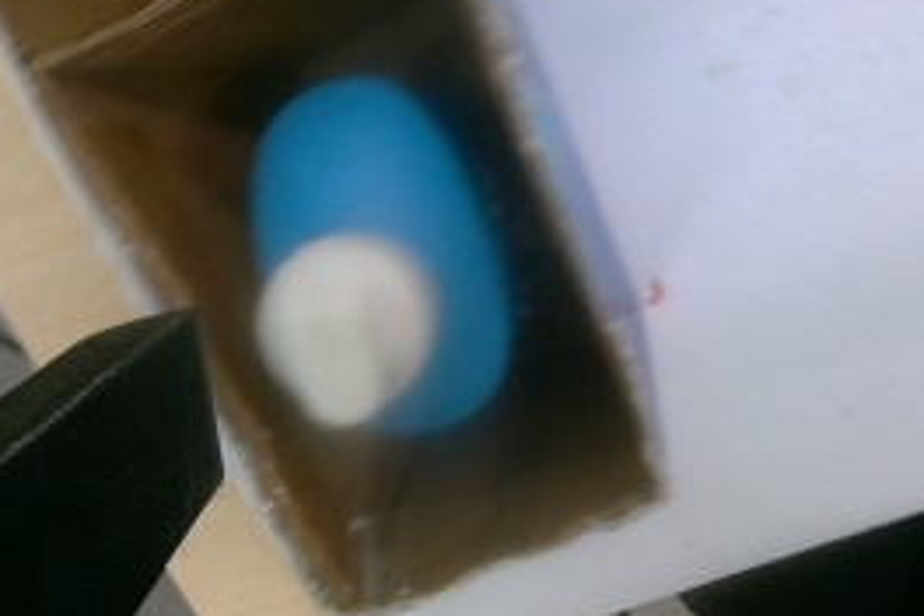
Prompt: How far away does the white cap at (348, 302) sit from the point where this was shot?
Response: The z-distance from the camera to the white cap at (348, 302) is 13.5 centimeters.

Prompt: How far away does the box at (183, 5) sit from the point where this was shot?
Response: The z-distance from the camera to the box at (183, 5) is 16.5 centimeters.

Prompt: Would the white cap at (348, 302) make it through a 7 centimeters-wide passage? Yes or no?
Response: Yes.

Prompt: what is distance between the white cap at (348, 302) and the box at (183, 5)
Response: Straight-line distance, the white cap at (348, 302) to the box at (183, 5): 8.4 centimeters.

